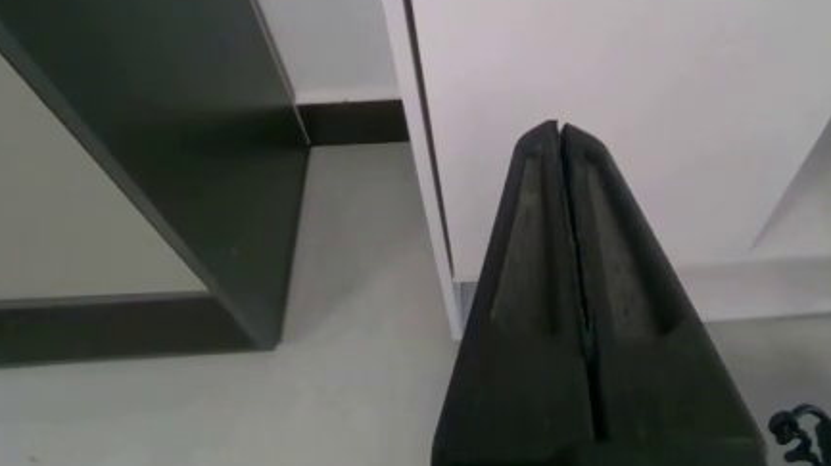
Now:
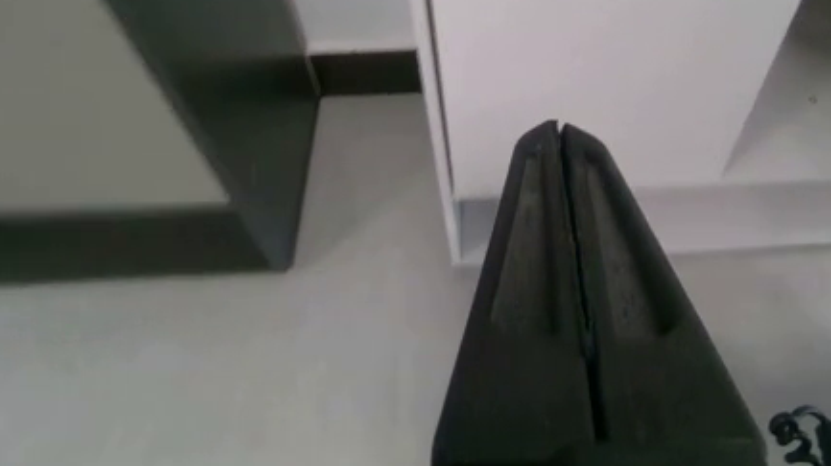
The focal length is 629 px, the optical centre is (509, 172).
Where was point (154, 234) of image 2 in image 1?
[129, 309]
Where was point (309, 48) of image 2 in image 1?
[298, 98]
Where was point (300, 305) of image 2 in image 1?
[288, 388]
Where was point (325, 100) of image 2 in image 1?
[315, 150]
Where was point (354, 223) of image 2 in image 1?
[346, 291]
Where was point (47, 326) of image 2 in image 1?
[10, 415]
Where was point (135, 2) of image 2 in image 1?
[86, 101]
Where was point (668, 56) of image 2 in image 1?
[698, 147]
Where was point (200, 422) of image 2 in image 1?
out of view
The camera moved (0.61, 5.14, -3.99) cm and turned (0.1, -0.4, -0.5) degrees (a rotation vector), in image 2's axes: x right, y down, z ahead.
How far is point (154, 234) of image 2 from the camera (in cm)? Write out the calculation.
Match in image 1: (129, 309)
Lens distortion: small
With the camera's turn undone = (129, 309) rotated by (-0.1, 0.4, 0.5) degrees = (134, 306)
Disparity in y = 306 - 234 = 72 px
Pixels from centre = 306 - 172 = 134 px
Depth = (focal length × move down - pixels from centre × move ahead) / disparity = (629 × 5.14 - 134 × (-3.99)) / 72 = (3233.06 - (-534.66)) / 72 = 3767.72 / 72 = 52.3 cm
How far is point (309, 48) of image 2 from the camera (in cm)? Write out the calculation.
Match in image 1: (298, 98)
Lens distortion: small
With the camera's turn undone = (298, 98) rotated by (-0.1, 0.4, 0.5) degrees = (304, 97)
Disparity in y = 97 - 48 = 49 px
Pixels from centre = 97 - 172 = -75 px
Depth = (focal length × move down - pixels from centre × move ahead) / disparity = (629 × 5.14 - (-75) × (-3.99)) / 49 = (3233.06 - 299.25) / 49 = 2933.81 / 49 = 59.9 cm
